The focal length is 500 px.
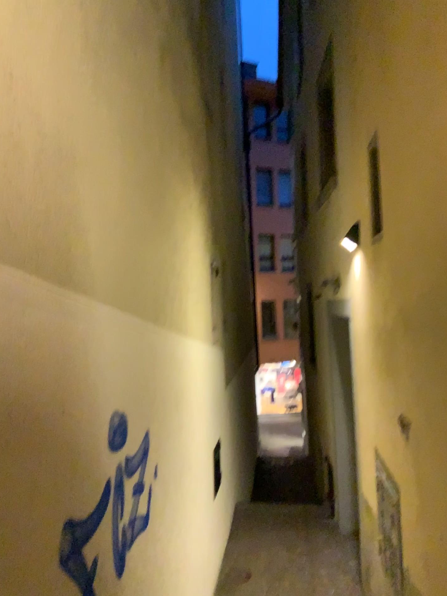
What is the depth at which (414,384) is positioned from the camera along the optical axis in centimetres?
237

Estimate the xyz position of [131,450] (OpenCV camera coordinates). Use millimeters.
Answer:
(-413, 683, 2272)

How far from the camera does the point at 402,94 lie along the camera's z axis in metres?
2.44

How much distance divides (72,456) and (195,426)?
2.45m

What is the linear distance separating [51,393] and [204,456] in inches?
122

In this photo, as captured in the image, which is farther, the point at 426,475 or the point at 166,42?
the point at 166,42

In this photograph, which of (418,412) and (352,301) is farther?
(352,301)

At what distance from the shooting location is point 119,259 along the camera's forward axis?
220cm

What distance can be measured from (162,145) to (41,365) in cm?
201

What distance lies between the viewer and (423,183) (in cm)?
214

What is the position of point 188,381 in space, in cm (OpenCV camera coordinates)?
(-26, 62, 374)

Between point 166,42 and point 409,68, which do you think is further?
point 166,42

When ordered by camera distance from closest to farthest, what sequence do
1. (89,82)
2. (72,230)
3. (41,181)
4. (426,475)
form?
1. (41,181)
2. (72,230)
3. (89,82)
4. (426,475)

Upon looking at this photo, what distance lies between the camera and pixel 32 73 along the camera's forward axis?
1.48 metres

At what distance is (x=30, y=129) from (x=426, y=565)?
2.33 metres

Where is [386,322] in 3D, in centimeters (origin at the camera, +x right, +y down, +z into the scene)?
(104, 16, 321)

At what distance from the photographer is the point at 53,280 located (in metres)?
1.56

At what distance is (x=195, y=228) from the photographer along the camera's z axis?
13.4 feet

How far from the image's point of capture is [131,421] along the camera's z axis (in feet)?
7.71

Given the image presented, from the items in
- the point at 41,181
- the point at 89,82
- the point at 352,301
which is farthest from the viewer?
the point at 352,301

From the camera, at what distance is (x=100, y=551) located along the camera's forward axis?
1.91 metres

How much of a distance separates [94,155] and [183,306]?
5.90 ft

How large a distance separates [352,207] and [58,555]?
3659mm
